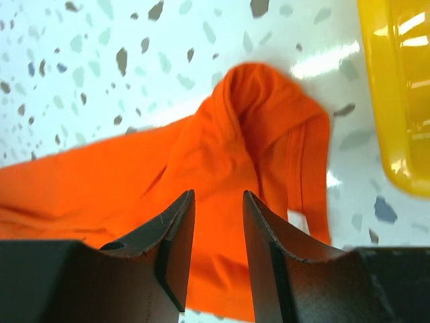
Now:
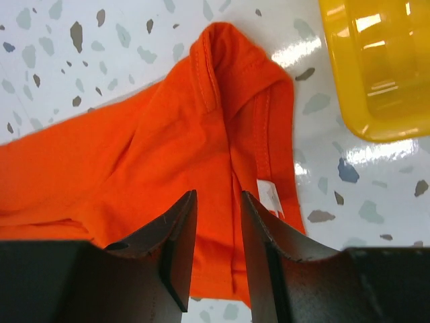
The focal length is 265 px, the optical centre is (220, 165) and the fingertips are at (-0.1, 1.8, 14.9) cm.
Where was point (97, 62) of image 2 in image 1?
[139, 85]
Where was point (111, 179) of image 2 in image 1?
[145, 198]
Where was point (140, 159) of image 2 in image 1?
[172, 182]
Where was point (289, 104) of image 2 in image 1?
[324, 139]
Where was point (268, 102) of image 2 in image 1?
[302, 136]
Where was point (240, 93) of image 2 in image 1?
[273, 127]
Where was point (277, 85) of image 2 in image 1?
[313, 120]
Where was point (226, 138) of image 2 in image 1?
[254, 170]
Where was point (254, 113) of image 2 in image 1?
[288, 147]
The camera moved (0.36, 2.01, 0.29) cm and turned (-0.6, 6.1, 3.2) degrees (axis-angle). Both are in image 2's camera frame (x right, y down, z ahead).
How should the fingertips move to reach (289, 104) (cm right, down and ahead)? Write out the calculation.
Same point in image 1: (324, 139)
Lens distortion: small
Without the rotation = (324, 139) rotated by (0.6, -6.1, -3.2) degrees = (291, 132)
Shift in y = 132 - 104 = 28 px
Pixels from centre = 132 - 165 = -33 px
Depth = (focal length × move down - pixels from centre × move ahead) / shift = (265 × 2.01 - (-33) × 0.29) / 28 = (532.65 - (-9.57)) / 28 = 542.22 / 28 = 19.4 cm
Right of the camera = (x - centre x) × depth / focal length = (289 - 220) × 19.4 / 265 = 5.1 cm
Down from the camera = (y - centre y) × depth / focal length = (104 - 165) × 19.4 / 265 = -4.5 cm
From the fingertips = (right, down, depth) - fingertips = (5.1, -4.5, 19.4) - (-0.1, 1.8, 14.9) = (5.2, -6.3, 4.5) cm
Between the fingers? no
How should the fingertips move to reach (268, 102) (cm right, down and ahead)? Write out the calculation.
Same point in image 1: (302, 136)
Lens distortion: small
Without the rotation = (302, 136) rotated by (0.6, -6.1, -3.2) degrees = (270, 130)
Shift in y = 130 - 102 = 28 px
Pixels from centre = 130 - 165 = -35 px
Depth = (focal length × move down - pixels from centre × move ahead) / shift = (265 × 2.01 - (-35) × 0.29) / 28 = (532.65 - (-10.15)) / 28 = 542.8 / 28 = 19.4 cm
Right of the camera = (x - centre x) × depth / focal length = (268 - 220) × 19.4 / 265 = 3.5 cm
Down from the camera = (y - centre y) × depth / focal length = (102 - 165) × 19.4 / 265 = -4.6 cm
From the fingertips = (right, down, depth) - fingertips = (3.5, -4.6, 19.4) - (-0.1, 1.8, 14.9) = (3.6, -6.4, 4.5) cm
Between the fingers? no
